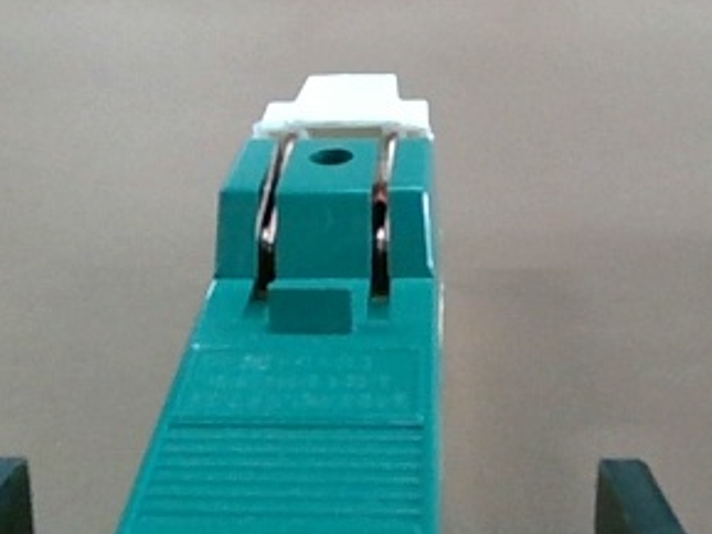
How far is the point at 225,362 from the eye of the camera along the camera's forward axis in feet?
0.536

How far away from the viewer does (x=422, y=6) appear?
0.490 m

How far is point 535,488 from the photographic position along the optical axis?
0.177 m

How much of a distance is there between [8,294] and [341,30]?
254mm

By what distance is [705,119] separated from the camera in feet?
1.091

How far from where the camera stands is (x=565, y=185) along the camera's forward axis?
291 millimetres

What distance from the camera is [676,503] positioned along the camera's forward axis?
0.562ft

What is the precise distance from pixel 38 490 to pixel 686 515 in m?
0.117

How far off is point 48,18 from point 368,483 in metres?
0.433

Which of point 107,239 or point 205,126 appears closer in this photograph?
point 107,239

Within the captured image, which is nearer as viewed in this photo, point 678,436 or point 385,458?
point 385,458

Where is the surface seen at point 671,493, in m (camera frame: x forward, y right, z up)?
(0.174, 0.057, -0.040)

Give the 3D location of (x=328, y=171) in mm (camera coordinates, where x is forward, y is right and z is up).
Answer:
(188, -5, 19)

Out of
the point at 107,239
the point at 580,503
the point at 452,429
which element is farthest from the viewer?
the point at 107,239

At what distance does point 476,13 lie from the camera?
475 millimetres

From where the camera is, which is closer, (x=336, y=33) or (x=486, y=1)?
(x=336, y=33)

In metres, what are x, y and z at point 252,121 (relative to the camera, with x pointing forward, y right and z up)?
(0.353, -0.038, 0.054)

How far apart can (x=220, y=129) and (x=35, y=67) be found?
128mm

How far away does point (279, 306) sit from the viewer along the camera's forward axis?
0.169 meters

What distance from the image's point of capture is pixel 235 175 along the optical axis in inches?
7.39

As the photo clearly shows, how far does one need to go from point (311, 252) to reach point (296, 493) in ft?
0.183

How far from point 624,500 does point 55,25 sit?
0.436 metres

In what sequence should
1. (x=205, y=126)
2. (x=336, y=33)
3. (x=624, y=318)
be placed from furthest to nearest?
1. (x=336, y=33)
2. (x=205, y=126)
3. (x=624, y=318)
